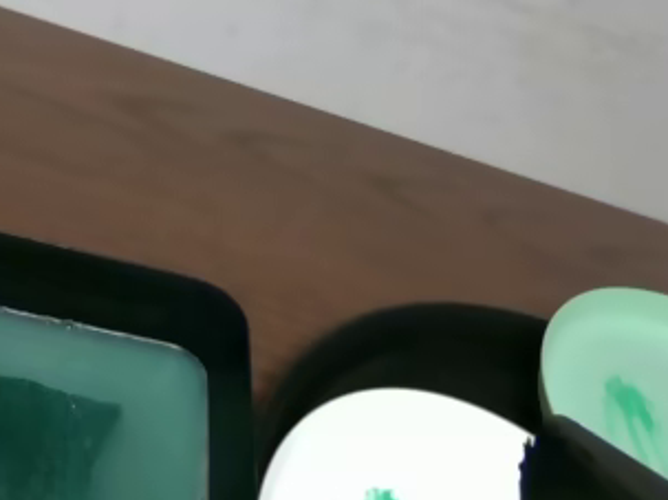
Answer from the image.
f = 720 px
Depth estimate for point (296, 351), please.
A) 36.3 cm B) 19.6 cm
=> A
how far away is point (144, 313) from the camera in this shot
A) 8.0 cm B) 12.6 cm C) 19.8 cm D) 31.3 cm
=> D
Find the depth of point (206, 175).
A) 30.7 cm B) 67.8 cm C) 45.6 cm D) 100.7 cm
=> C
Of point (378, 201) and point (311, 474), which has the smaller depth?
A) point (311, 474) B) point (378, 201)
=> A
How far would I have to move to get from point (296, 351) to point (426, 309) in a straight line?
A) 16.6 cm B) 8.3 cm
=> B
How far into the scene is point (585, 278), counting from the camera?
A) 11.7 cm B) 5.4 cm C) 25.5 cm D) 55.7 cm
=> D
is the camera less than 20 cm away from point (426, 309)
A) No B) Yes
=> A
Please estimate how far point (378, 201) lies from point (206, 175).
A) 2.4 cm B) 13.3 cm C) 7.5 cm D) 4.2 cm
=> B
